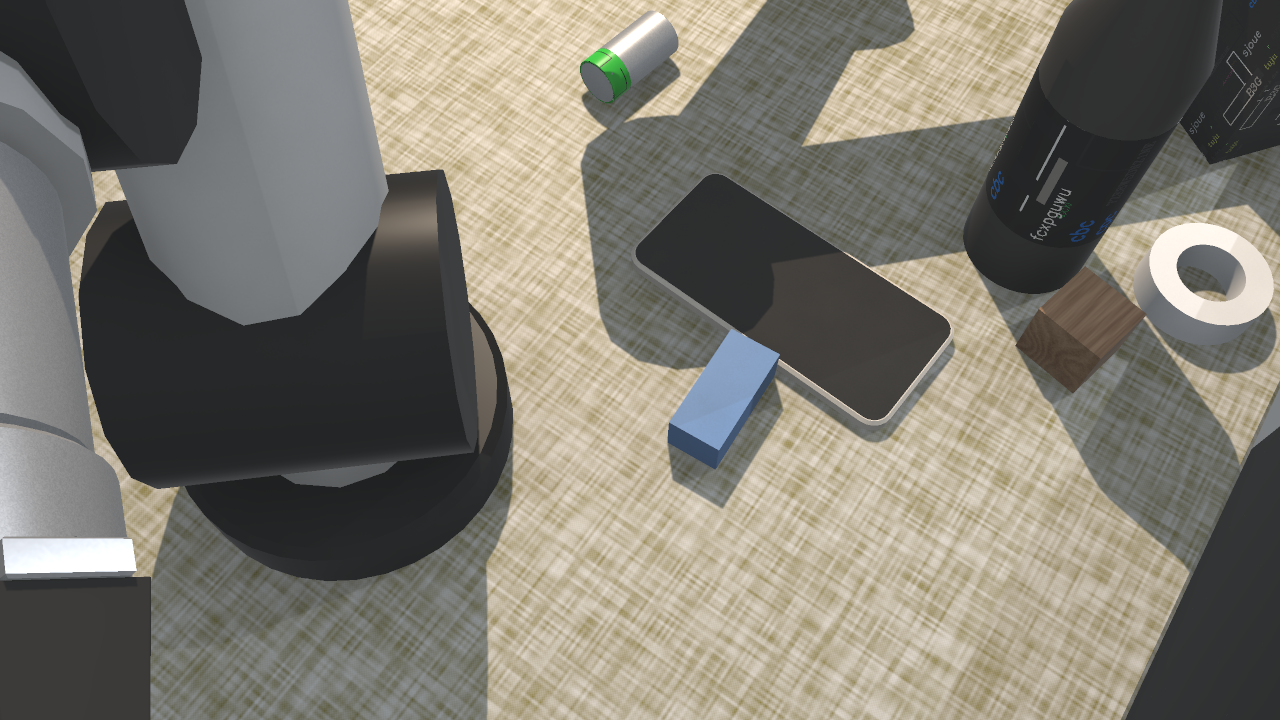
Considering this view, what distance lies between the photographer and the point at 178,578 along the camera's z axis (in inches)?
18.29

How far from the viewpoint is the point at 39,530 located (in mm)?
178

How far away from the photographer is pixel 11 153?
21.5cm

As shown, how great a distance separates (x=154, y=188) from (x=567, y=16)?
336 mm

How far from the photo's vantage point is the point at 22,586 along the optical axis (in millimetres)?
148

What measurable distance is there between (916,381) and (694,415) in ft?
0.350

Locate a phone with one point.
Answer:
[794, 298]

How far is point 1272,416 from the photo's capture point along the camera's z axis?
4.795 feet

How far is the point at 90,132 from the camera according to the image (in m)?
0.234

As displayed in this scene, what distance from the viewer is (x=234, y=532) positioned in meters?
0.440

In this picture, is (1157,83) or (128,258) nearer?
(128,258)

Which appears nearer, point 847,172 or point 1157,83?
point 1157,83

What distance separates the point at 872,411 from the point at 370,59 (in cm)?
33.1

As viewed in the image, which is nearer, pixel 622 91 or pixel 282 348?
pixel 282 348

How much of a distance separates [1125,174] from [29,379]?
1.349 ft

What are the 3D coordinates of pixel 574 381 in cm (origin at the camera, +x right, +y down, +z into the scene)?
(-3.0, 1.0, 51.1)

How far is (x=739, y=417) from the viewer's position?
0.479m

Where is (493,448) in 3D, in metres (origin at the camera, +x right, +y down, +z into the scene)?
(-0.061, 0.037, 0.460)
